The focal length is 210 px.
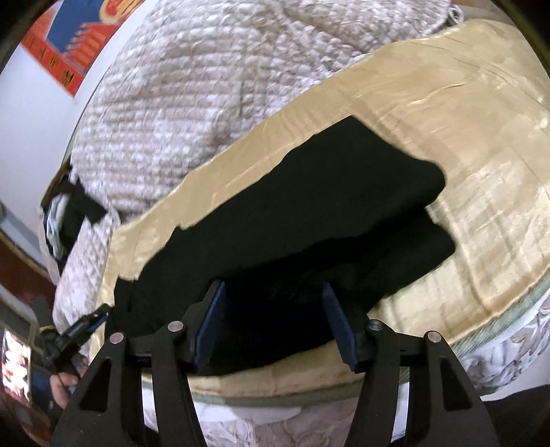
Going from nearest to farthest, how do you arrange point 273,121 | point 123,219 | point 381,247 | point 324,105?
point 381,247 → point 324,105 → point 273,121 → point 123,219

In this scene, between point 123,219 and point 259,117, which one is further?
point 123,219

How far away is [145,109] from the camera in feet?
1.34

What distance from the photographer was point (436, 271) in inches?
3.82

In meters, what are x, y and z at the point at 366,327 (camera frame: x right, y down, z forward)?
(0.036, 0.038, 0.070)

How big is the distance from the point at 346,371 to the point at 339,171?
14.6cm

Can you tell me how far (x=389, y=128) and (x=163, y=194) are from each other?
0.58m

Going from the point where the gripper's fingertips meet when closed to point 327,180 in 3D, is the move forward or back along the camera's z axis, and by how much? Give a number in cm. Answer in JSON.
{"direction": "forward", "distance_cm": 3.7}

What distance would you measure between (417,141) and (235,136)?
0.42 m

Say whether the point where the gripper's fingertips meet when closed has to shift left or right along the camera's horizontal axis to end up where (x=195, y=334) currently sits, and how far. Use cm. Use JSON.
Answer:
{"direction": "left", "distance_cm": 3.2}

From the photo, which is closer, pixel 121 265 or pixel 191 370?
pixel 191 370

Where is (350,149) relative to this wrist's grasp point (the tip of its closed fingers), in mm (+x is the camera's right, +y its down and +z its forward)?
(65, -107, 37)

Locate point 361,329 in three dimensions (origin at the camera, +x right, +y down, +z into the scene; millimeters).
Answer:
(34, 39, 71)

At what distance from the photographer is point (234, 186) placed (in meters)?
0.30

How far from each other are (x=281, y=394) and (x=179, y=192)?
1.535 feet

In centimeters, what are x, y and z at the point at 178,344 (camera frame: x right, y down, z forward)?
(-3.6, 4.3, 6.6)

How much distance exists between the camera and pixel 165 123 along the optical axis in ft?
1.44

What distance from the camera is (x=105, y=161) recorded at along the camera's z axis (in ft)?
1.57

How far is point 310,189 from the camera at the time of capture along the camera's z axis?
173 millimetres

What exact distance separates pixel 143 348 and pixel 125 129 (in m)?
0.62

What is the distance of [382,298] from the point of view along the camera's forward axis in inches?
4.33

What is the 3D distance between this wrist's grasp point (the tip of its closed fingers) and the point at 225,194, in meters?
0.21

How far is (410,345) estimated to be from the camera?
62 mm

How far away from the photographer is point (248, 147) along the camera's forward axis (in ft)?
1.19

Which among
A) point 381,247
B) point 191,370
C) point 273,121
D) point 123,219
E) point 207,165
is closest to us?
point 191,370

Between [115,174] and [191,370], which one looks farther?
[115,174]

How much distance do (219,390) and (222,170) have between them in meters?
0.34
